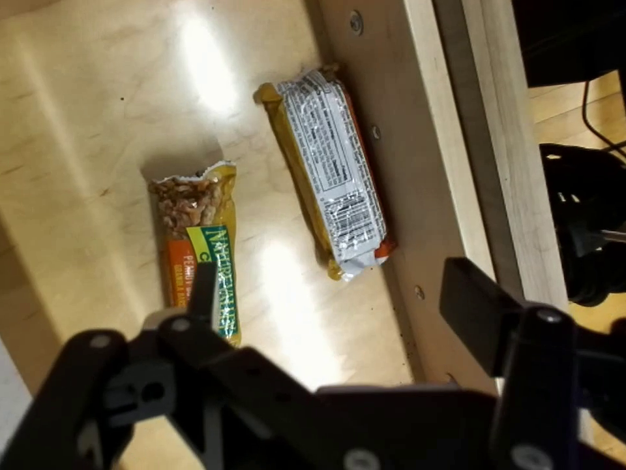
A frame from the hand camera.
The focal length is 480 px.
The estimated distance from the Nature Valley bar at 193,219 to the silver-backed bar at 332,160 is 8.5 cm.
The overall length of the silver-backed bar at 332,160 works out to 12.3 cm.
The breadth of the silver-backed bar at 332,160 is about 4.4 cm.
